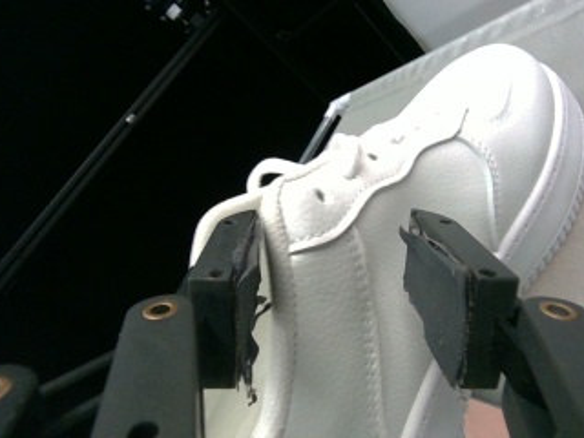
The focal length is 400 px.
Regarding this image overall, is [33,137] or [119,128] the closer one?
[33,137]

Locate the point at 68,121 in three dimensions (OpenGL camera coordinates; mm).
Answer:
(-576, 252, -1029)

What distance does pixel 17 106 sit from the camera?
971 millimetres

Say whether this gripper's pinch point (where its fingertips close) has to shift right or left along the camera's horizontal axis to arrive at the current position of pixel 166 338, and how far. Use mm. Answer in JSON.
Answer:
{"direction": "left", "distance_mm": 31}

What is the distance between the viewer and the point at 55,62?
1.017 meters

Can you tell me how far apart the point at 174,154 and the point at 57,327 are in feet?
1.791

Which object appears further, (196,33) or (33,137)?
(196,33)

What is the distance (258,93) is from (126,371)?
1.323m

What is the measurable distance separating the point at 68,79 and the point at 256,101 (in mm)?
536

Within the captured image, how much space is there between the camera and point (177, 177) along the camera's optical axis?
3.823 ft

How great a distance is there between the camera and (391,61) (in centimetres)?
136.5

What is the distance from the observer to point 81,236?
1.029 meters

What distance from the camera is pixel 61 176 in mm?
1014

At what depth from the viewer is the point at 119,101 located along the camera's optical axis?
1.096 meters

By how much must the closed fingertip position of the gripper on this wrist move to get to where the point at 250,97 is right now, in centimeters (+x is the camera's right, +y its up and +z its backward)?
(-14.4, 40.1, -118.0)

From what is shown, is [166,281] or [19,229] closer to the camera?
[19,229]

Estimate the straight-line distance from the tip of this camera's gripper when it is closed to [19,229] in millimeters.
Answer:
1085

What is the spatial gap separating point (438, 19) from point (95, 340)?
5.078ft

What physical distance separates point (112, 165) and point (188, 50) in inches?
16.49

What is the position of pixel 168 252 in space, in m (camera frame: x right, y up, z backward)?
(-0.354, -0.097, -1.150)

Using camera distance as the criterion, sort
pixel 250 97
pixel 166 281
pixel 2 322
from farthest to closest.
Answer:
pixel 250 97
pixel 166 281
pixel 2 322

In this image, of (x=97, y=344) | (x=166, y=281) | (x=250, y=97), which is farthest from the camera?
(x=250, y=97)

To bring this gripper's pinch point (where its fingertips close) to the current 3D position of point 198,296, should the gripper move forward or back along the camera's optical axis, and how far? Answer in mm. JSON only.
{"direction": "back", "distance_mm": 37}

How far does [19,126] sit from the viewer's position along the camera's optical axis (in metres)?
0.971

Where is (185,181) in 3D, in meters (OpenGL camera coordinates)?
(-0.314, 0.110, -1.178)

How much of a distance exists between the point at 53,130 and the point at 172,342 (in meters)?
1.138

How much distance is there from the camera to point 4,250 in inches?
37.38
